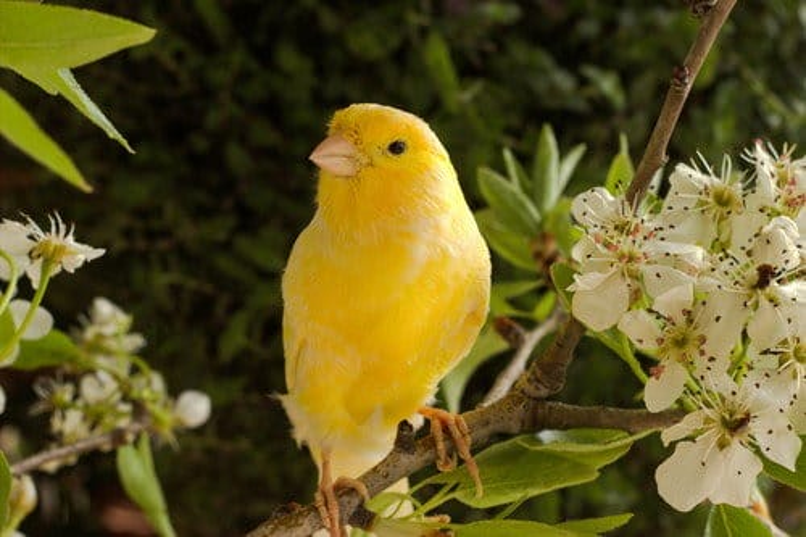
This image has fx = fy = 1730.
- Work out how far the small white flower at <724, 449> is from the camera's viewpoint. Round it.
- Around 15 in
- distance from camera to the green leaf at <535, 465>? Round it.
- Around 16 in
- how far is it the small white flower at <724, 449> to the spot at pixel <423, 336>
Round it.
- Around 3 in
- Estimate the camera's range to the spot at pixel <423, 336>. Round it.
- Around 16 in
- Would you say the spot at pixel <415, 329> lies more than 8 in from where the camera is?
- Yes
- Give an estimate of the distance between the spot at pixel <415, 329> and the spot at pixel <763, 389>. Round it.
- Around 3 in
- How far off is the spot at pixel <766, 336> from whoever took this picture? Round it.
- Around 14 in
